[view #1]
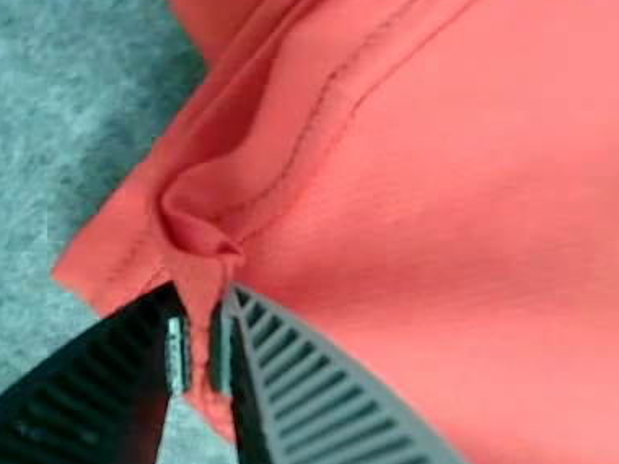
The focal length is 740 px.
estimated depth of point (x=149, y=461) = 11.1 cm.
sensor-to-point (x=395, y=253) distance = 14.6 cm.
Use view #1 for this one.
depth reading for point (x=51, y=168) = 14.1 cm.
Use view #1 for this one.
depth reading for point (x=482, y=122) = 14.3 cm.
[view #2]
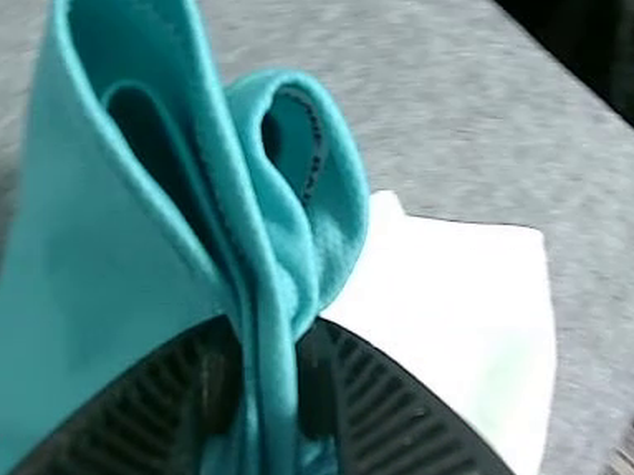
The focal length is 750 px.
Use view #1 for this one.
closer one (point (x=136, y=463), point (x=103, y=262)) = Point (x=136, y=463).
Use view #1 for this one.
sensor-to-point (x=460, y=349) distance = 15.2 cm.
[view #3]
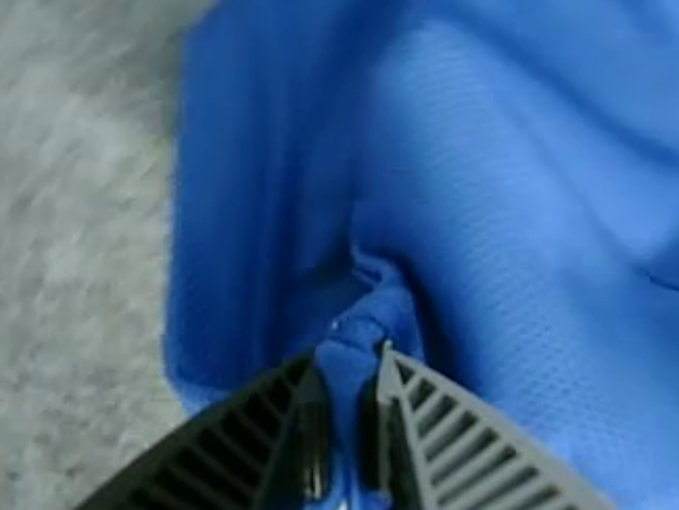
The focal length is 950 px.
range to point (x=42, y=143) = 19.5 cm.
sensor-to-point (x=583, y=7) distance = 17.8 cm.
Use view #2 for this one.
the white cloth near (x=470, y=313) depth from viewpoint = 33.7 cm.
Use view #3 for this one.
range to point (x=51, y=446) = 20.3 cm.
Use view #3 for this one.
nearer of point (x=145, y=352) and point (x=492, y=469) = Point (x=492, y=469).
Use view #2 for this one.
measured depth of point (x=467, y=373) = 32.8 cm.
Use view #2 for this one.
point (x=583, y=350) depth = 35.4 cm.
